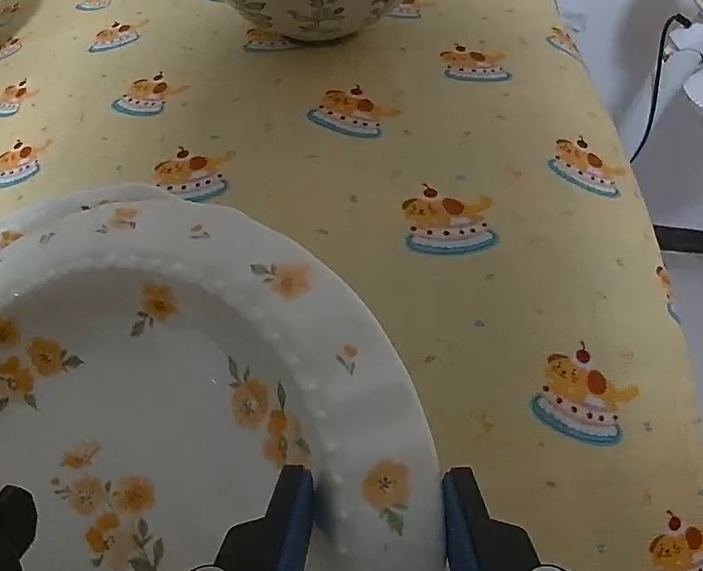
Give me the depth of the spot at (x=593, y=497). A rough figure will do. Don't use digits.
fifteen centimetres

Is the spot at (x=97, y=132) more than 10 centimetres from where the picture was taken?
yes

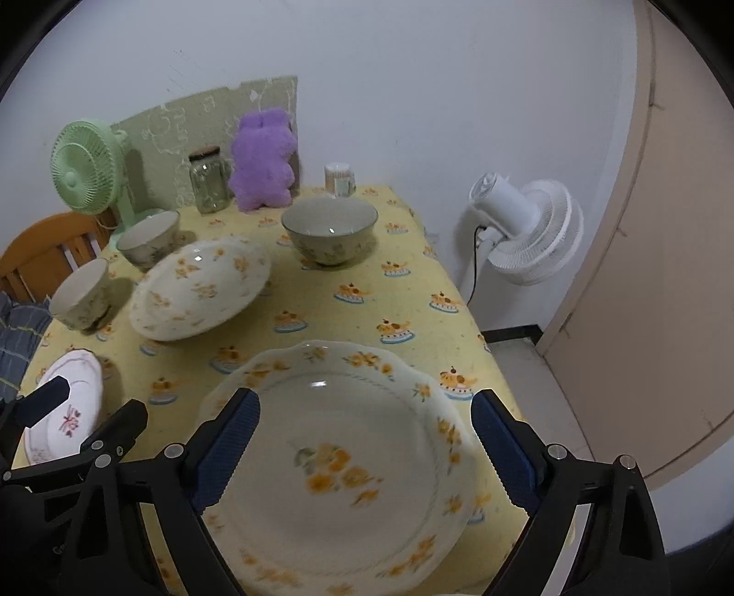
Give me the depth of the white fan at (x=528, y=229). A rough figure will do. Don't use digits.
fifty-five centimetres

Is the scalloped yellow-flower plate at (x=349, y=468) more than 10 centimetres from where the picture was taken?
yes

